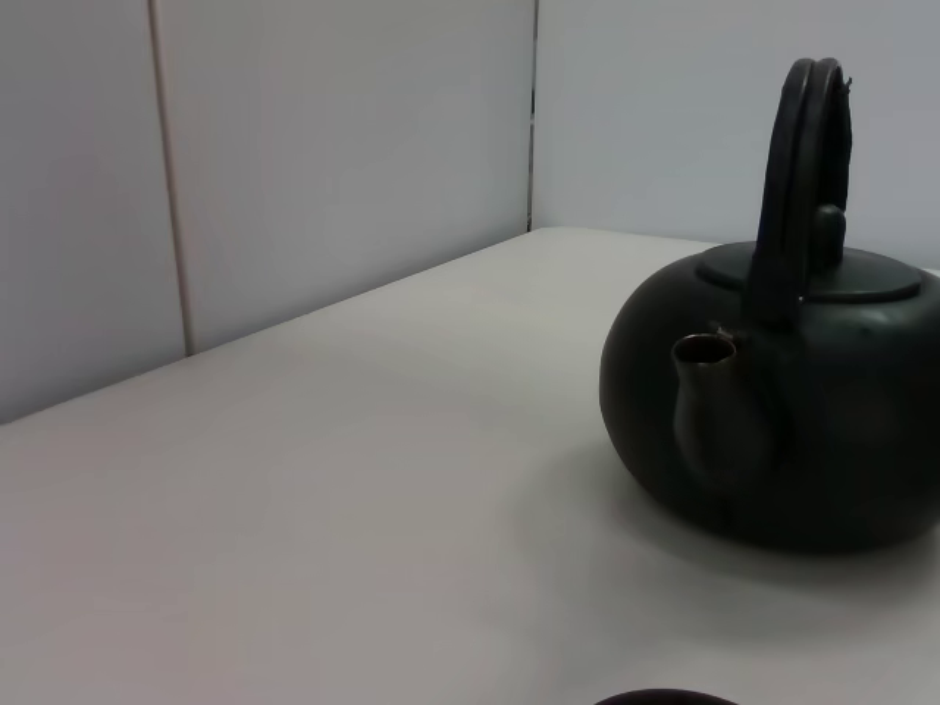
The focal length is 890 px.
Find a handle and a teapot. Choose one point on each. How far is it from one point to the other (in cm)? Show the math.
Handle: pixel (801, 234), depth: about 26.0 cm
Teapot: pixel (771, 363), depth: about 26.2 cm
Offset in the image plane: about 3.8 cm
Depth offset = 26.2 - 26.0 = 0.2 cm
Distance = sqrt(offset in the image plane^2 + depth offset^2) = sqrt(3.8^2 + 0.2^2) = 3.8 cm
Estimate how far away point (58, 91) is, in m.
0.401
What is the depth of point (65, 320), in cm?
42.6
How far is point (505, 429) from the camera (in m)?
0.398
